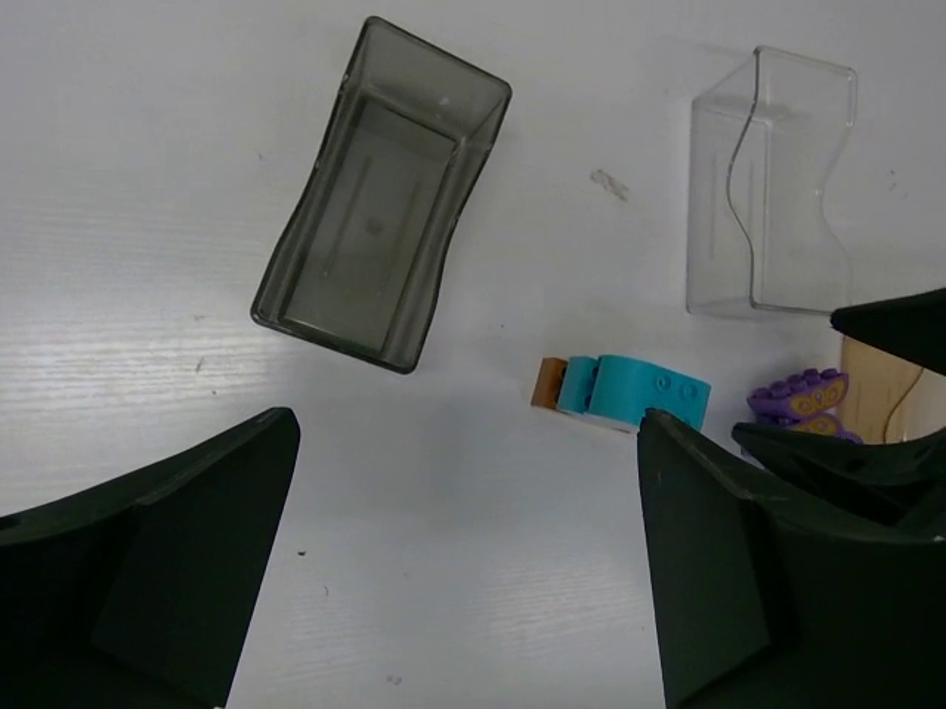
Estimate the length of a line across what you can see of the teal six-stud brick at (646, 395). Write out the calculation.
Real span ≈ 7.8 cm
Endpoints: (565, 376), (704, 410)
Apparent span = √((704 − 565)² + (410 − 376)²) = 143 px
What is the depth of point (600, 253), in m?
0.382
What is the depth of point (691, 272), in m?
0.402
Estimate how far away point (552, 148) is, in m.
0.374
